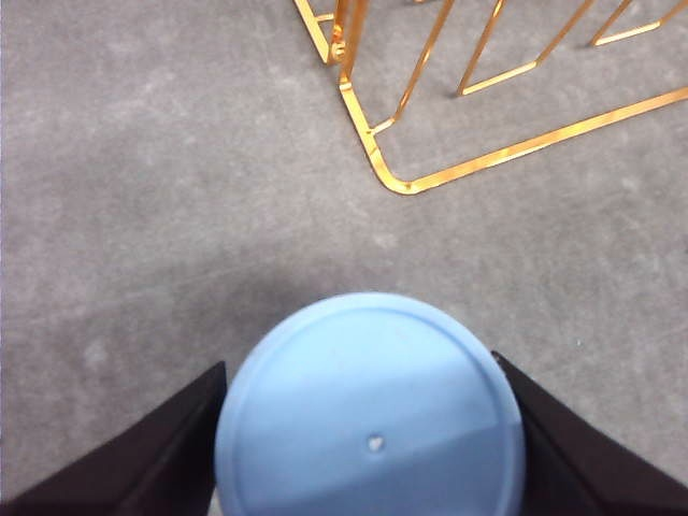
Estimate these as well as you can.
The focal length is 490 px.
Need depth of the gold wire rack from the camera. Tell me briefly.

The gold wire rack is at a depth of 21.4 cm.

